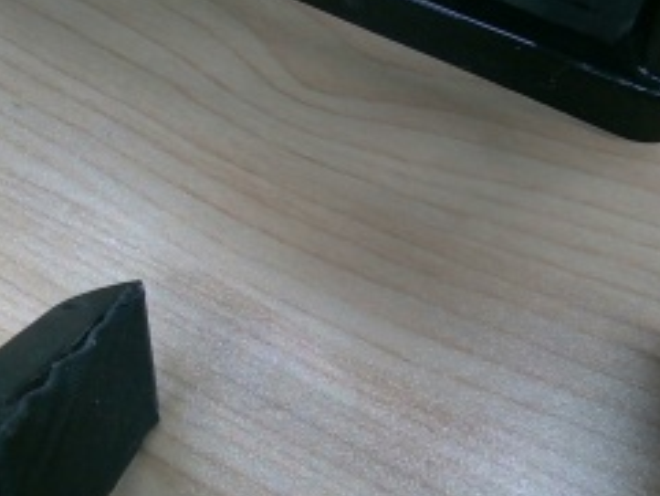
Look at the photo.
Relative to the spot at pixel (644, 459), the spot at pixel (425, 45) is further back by 1.7 in.
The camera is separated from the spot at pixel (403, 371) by 4.0 in.
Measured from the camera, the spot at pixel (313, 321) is 4.2 in away.
